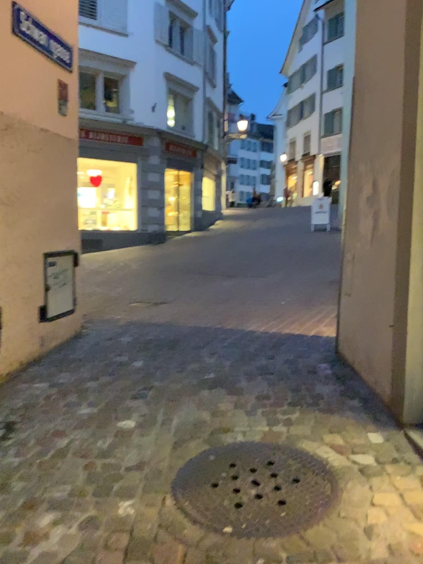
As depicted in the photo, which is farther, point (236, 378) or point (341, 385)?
point (236, 378)

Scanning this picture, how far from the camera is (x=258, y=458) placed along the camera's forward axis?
2495mm

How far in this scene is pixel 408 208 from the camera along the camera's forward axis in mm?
2592

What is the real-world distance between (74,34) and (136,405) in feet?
11.1

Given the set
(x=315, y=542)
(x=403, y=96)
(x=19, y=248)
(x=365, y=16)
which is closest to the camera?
(x=315, y=542)

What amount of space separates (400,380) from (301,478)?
767 millimetres

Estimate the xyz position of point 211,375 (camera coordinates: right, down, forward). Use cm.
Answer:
(0, 62, 355)

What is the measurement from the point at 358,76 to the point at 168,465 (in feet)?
7.80

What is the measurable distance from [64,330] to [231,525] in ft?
9.40

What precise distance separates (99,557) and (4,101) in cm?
284

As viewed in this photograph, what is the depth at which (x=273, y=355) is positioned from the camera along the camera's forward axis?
3.97 meters

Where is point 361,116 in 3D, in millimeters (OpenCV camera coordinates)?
(893, -989, 3148)

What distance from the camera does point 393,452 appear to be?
8.12 feet

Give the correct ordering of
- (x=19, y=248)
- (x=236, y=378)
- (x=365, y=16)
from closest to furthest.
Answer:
(x=365, y=16) < (x=236, y=378) < (x=19, y=248)

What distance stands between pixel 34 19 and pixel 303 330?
3.15m

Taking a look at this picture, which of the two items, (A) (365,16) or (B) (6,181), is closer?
(A) (365,16)

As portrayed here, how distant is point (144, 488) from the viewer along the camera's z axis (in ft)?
7.42

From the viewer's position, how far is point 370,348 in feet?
10.4

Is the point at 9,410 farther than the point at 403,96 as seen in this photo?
Yes

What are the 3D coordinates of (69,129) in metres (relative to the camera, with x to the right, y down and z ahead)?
(-1.21, -1.30, 4.50)

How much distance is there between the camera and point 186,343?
435 centimetres

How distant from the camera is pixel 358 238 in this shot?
3.29 metres

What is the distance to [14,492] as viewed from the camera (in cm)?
222
